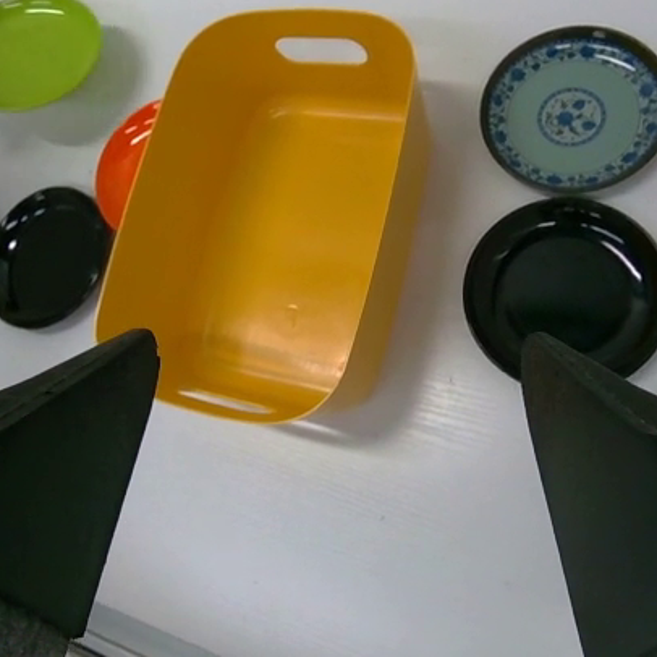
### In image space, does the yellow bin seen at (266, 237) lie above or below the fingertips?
above

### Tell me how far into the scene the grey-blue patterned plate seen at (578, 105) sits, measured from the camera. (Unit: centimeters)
52.8

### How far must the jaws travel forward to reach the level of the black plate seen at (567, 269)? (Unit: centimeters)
23.2

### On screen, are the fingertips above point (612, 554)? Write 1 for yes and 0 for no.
1

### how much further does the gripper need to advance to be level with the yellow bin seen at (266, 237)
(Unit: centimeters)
30.9

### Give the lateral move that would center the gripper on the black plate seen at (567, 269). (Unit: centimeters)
16.4 right

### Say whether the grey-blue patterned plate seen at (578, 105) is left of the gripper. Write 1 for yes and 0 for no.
0

